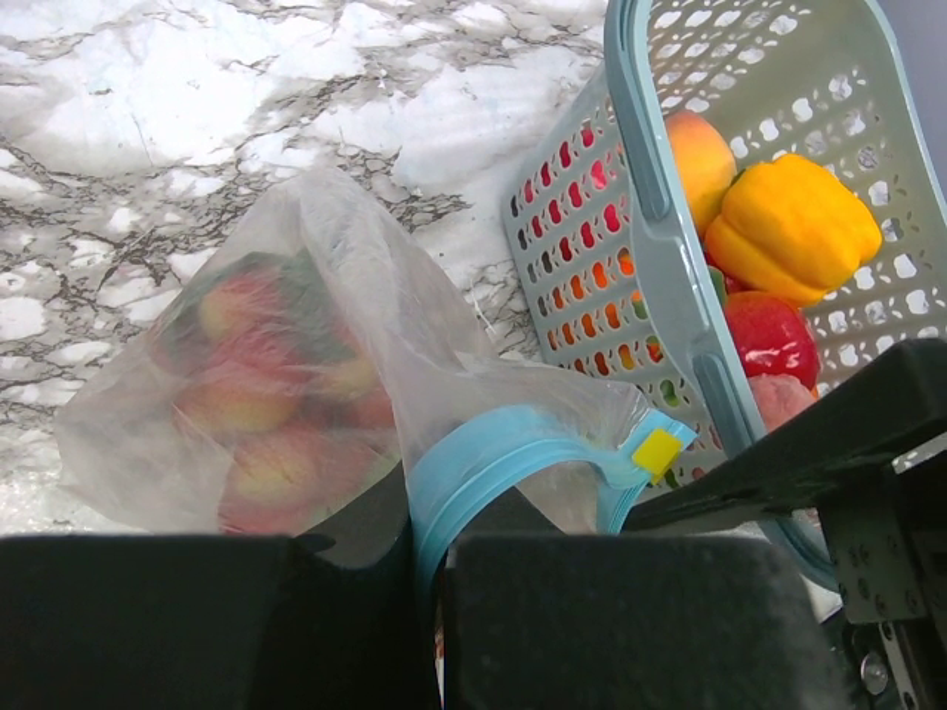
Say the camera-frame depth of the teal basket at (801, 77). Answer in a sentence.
The distance from the camera to the teal basket at (801, 77) comes out to 13.3 inches.
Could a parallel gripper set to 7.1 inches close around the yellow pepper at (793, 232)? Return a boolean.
true
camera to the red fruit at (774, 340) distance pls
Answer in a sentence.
From the lens, the red fruit at (774, 340) is about 12.2 inches away.
